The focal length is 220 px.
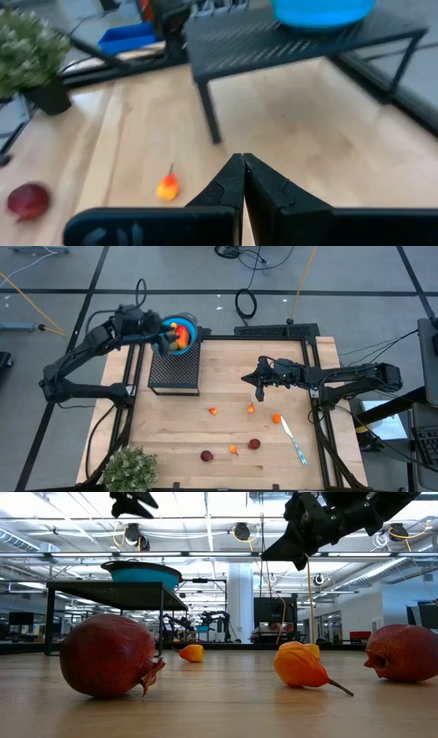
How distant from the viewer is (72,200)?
32.8 centimetres

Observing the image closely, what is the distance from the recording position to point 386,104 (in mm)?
386

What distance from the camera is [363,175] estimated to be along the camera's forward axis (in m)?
0.295

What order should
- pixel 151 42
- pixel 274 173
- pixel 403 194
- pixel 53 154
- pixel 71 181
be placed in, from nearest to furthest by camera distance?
pixel 274 173, pixel 403 194, pixel 71 181, pixel 53 154, pixel 151 42

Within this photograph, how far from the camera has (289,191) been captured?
66 mm

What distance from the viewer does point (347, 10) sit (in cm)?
28.8

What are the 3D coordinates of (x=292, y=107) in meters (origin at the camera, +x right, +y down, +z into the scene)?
(0.136, -0.029, 0.413)

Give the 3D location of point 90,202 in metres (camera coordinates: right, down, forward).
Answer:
(-0.191, 0.117, 0.321)

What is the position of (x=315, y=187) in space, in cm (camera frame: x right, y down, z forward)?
(12.7, 8.6, 29.3)

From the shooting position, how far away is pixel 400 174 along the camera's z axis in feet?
0.949

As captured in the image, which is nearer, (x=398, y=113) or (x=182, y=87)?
(x=398, y=113)

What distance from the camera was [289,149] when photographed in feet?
1.129

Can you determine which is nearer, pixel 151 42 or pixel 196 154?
pixel 196 154

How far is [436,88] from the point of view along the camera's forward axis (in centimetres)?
165.0

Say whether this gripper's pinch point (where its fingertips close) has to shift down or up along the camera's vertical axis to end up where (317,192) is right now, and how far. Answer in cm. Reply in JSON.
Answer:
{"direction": "down", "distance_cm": 7.3}

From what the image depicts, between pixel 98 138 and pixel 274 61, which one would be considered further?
pixel 98 138

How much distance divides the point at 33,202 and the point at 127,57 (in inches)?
18.30

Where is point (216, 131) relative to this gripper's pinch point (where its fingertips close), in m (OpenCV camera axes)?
(-0.016, -0.006, 0.247)

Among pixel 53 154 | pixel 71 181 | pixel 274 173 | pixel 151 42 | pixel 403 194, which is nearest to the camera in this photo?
pixel 274 173

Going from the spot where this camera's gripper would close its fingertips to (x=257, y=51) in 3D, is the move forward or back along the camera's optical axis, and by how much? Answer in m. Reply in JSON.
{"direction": "forward", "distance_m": 0.199}

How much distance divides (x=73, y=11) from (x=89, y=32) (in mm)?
1223

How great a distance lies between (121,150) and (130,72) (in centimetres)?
27.4

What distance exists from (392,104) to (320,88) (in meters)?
0.124

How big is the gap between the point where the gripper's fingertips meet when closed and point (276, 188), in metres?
0.041

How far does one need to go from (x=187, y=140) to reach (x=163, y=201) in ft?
0.377

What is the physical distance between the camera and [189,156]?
362 mm

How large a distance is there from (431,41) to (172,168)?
9.602ft
